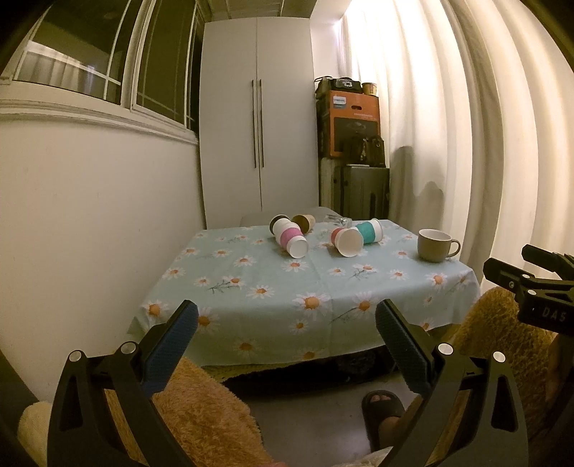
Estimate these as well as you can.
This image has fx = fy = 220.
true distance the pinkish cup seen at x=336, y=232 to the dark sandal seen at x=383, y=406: 53 cm
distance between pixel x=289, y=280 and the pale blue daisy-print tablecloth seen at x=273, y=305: 9 cm
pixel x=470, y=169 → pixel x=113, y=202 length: 150 cm
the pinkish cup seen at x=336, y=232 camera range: 60 cm
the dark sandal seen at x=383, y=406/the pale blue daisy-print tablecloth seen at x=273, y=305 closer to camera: the pale blue daisy-print tablecloth
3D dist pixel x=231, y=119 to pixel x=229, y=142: 20 cm
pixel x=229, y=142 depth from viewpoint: 168 cm
